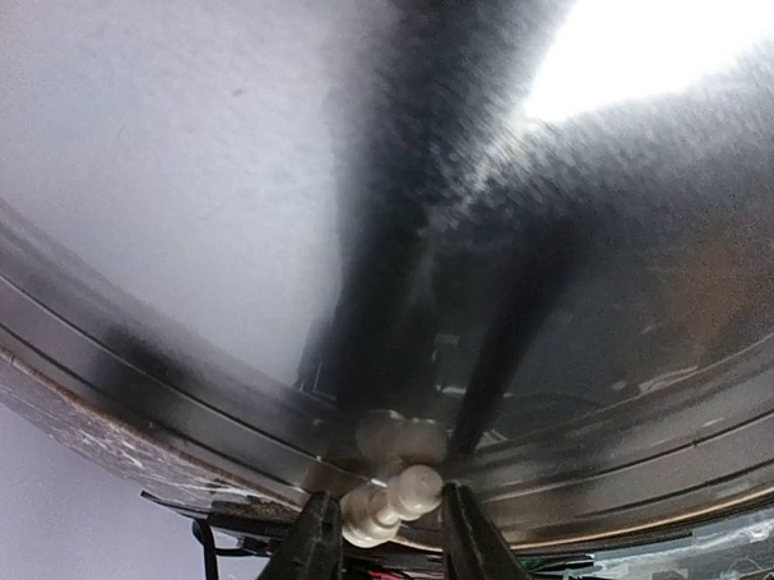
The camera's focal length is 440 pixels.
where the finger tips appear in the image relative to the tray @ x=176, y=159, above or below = below
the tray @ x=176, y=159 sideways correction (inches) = 0.9 left
